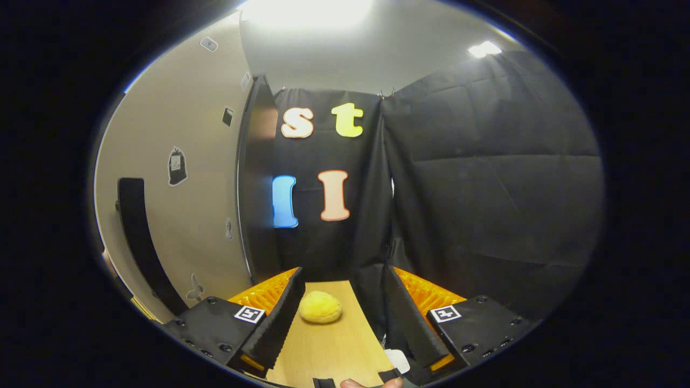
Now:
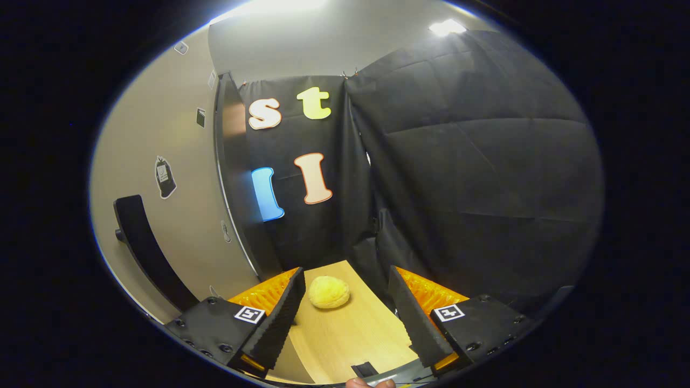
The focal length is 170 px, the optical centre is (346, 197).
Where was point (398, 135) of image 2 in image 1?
[425, 164]
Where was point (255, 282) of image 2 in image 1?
[248, 282]
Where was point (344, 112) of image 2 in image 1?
[376, 133]
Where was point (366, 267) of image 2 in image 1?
[367, 290]
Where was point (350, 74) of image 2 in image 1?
[387, 94]
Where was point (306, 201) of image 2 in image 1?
[322, 216]
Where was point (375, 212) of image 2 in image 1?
[389, 239]
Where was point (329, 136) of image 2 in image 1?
[357, 156]
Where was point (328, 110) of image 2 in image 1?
[359, 128]
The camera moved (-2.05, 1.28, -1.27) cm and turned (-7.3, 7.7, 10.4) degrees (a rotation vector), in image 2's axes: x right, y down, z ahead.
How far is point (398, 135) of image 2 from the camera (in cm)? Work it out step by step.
In image 1: (425, 164)
Lens distortion: too large to triangulate
Estimated depth: about 68.3 cm
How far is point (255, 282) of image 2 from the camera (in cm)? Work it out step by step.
In image 1: (248, 282)
Lens distortion: too large to triangulate
Estimated depth: about 32.9 cm
